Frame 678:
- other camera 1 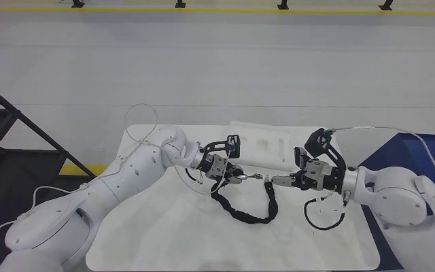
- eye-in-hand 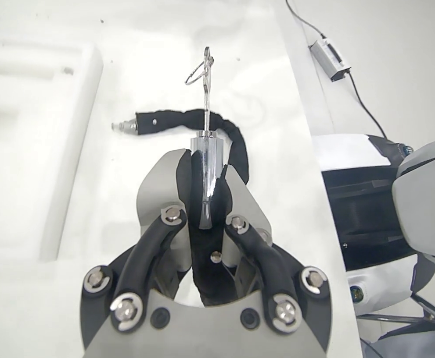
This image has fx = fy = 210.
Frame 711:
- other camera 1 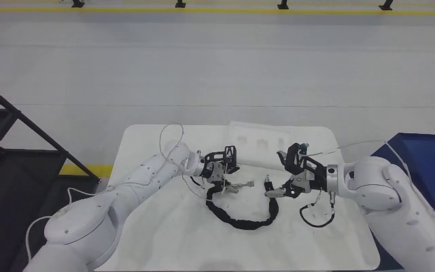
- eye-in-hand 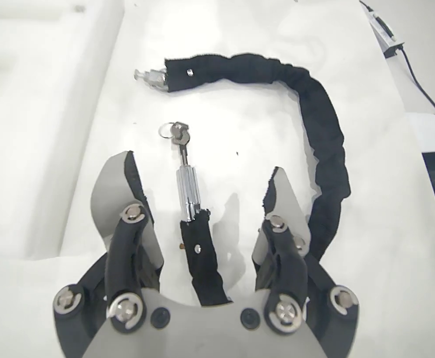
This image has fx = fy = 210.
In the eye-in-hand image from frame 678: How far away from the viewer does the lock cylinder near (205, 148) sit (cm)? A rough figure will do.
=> 11
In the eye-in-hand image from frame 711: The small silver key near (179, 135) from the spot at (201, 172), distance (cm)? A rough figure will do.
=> 4
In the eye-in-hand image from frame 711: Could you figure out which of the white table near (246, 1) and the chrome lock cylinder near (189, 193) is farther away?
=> white table
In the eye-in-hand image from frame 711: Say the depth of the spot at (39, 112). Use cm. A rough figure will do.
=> 17
